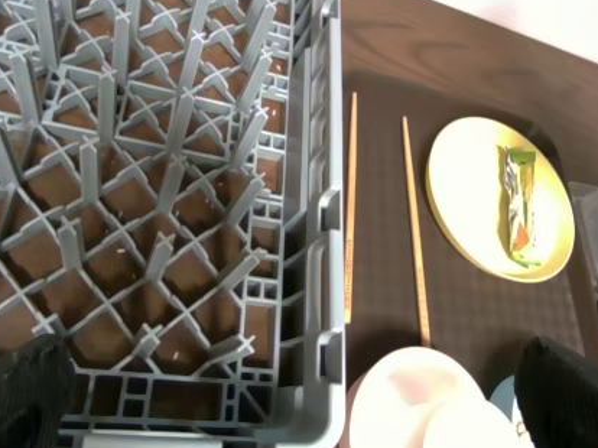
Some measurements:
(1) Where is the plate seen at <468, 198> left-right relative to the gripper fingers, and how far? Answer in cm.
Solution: That's 18.8 centimeters right.
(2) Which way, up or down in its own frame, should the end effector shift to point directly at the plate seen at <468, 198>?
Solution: The gripper should go down.
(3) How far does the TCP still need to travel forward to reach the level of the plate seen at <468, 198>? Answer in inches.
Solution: 14.5 inches from the fingertips.
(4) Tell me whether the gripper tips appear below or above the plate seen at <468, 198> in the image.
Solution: The gripper tips appear below the plate seen at <468, 198> in the image.
